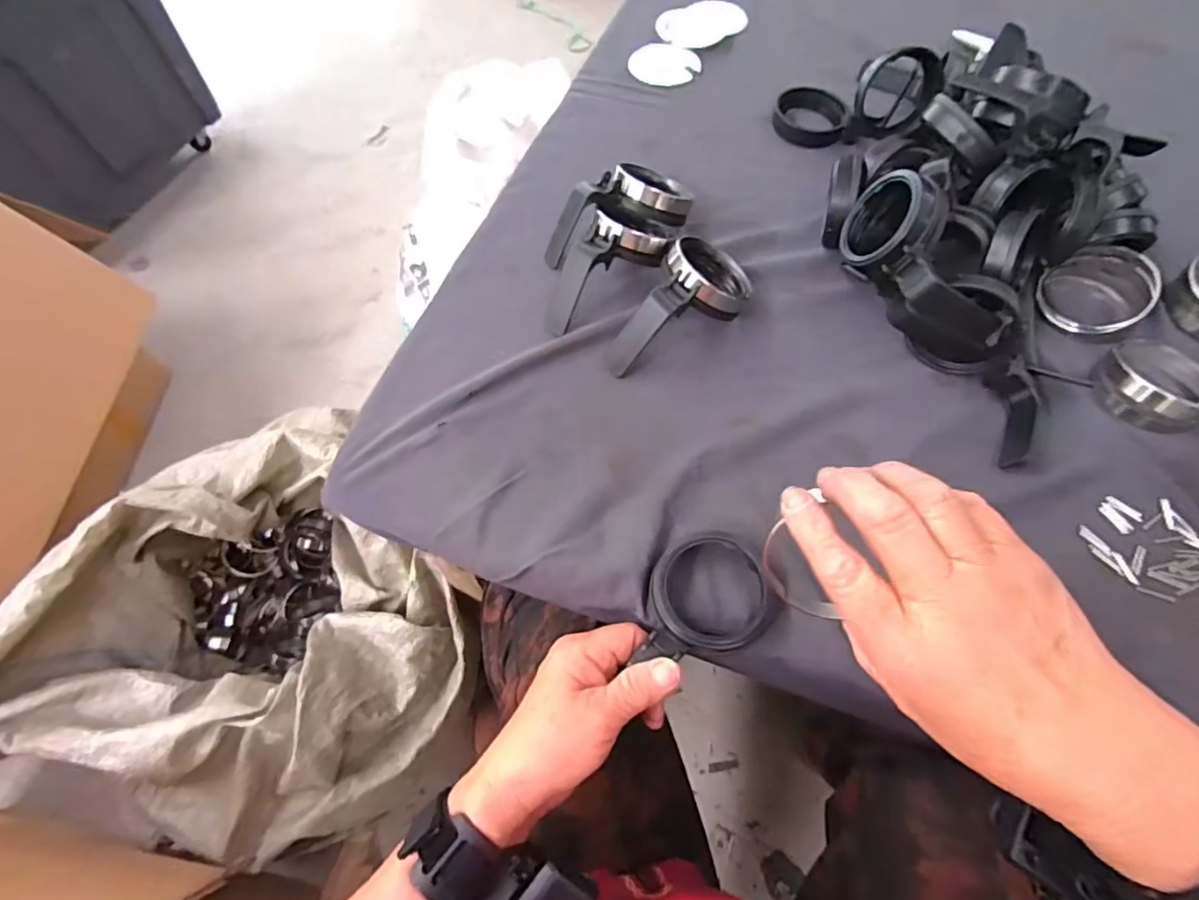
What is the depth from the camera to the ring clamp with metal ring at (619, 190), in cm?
49.0
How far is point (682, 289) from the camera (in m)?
0.412
